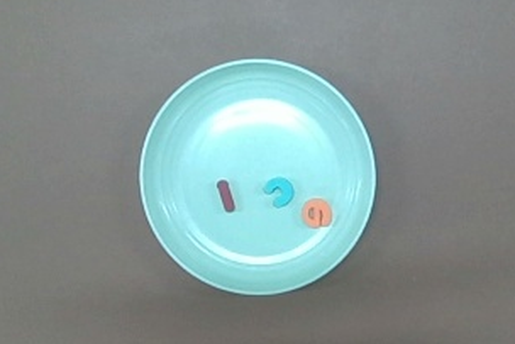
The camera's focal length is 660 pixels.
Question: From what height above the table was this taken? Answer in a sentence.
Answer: The camera is 22.6 inches above the table.

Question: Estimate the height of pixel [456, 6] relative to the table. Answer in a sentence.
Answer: Measured up from the table, pixel [456, 6] is at 0.0 inches.

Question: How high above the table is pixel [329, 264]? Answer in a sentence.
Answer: Pixel [329, 264] is 0.7 inches above the table.

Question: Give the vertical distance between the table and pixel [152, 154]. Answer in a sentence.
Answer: Measured up from the table, pixel [152, 154] is at 0.8 inches.

